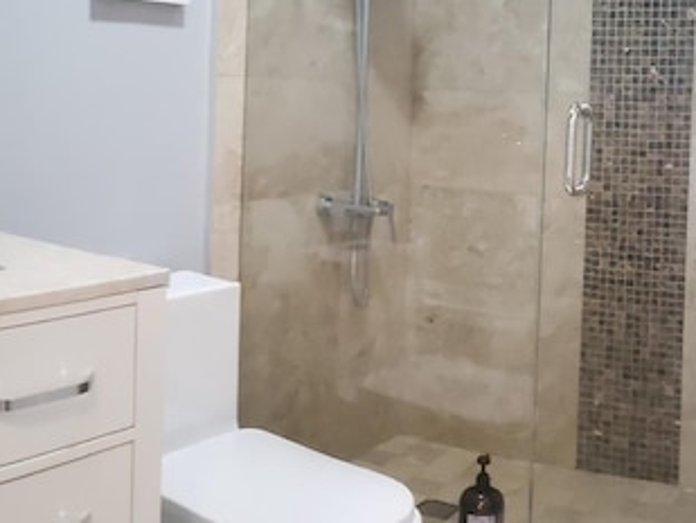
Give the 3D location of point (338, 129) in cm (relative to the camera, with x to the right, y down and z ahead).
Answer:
(-3, -35, 299)

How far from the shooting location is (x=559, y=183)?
3.16 meters

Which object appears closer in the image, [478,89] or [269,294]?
[269,294]

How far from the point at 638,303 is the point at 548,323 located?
24 cm

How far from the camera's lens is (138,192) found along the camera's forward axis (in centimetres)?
241

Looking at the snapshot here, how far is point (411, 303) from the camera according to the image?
10.9 ft

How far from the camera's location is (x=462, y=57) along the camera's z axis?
328 cm

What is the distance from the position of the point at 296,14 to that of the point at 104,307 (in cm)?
148

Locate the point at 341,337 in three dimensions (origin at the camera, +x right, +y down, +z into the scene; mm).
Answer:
(-21, 204, 3065)

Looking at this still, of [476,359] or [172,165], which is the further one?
[476,359]

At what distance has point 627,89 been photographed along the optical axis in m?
3.06

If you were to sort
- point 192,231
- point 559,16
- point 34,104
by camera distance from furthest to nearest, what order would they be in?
point 559,16, point 192,231, point 34,104

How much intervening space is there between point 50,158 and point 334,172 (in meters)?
0.96

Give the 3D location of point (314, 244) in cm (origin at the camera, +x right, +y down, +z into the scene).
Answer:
(-9, -4, 293)

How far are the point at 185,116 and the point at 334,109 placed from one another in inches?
22.0

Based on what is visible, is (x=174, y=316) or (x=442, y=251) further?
(x=442, y=251)

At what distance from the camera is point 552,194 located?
3.17 m

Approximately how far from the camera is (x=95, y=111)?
228 cm

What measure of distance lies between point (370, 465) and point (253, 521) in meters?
1.13

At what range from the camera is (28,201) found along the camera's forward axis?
216 centimetres

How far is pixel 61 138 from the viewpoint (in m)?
2.21

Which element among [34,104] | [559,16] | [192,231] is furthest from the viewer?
[559,16]

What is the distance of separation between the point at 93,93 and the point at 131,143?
15 cm
